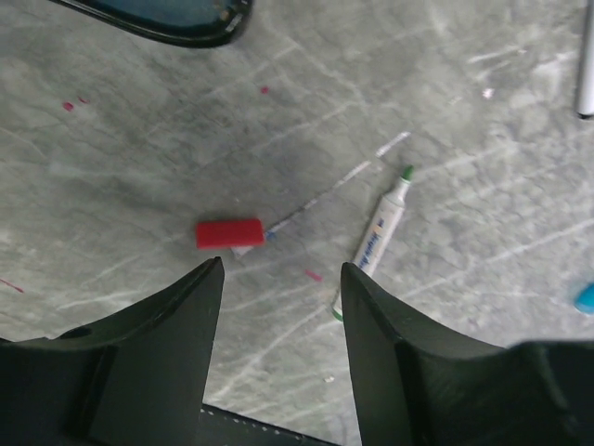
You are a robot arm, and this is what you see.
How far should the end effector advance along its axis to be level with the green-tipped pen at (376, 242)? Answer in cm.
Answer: About 3.9 cm.
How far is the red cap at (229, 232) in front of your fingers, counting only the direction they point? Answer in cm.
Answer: About 2.2 cm.
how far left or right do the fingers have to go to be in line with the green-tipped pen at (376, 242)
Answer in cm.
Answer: Right 4.9 cm.
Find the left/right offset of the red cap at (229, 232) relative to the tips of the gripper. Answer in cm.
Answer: Left 2.5 cm.
